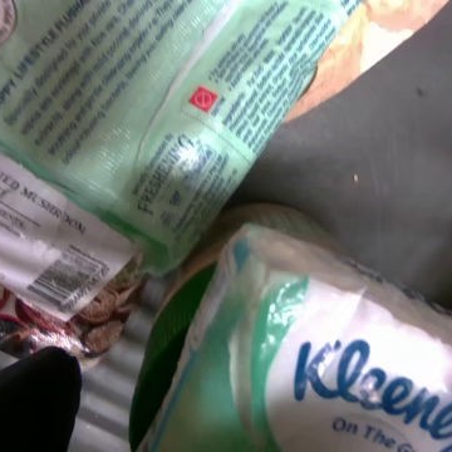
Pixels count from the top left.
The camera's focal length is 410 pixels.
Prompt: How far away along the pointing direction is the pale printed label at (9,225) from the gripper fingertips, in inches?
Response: 1.2 inches.

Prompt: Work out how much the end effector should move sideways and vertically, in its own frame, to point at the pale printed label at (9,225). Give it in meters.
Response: Left by 0.072 meters and up by 0.023 meters.

